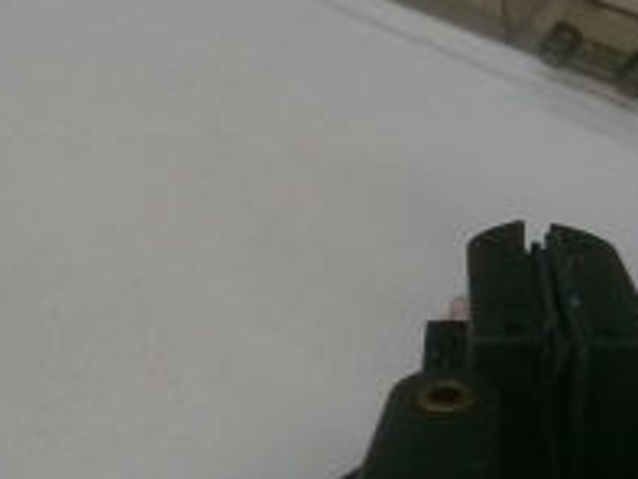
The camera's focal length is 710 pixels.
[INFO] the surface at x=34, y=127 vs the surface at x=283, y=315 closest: The surface at x=283, y=315
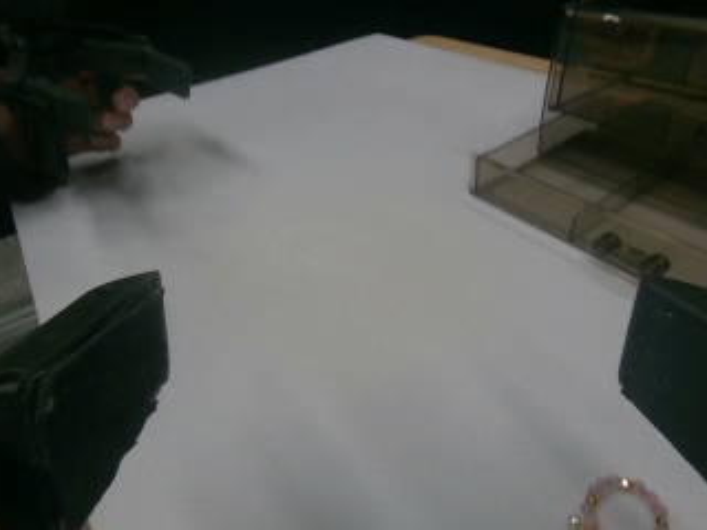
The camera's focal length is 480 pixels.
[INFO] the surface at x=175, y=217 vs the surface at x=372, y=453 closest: The surface at x=372, y=453
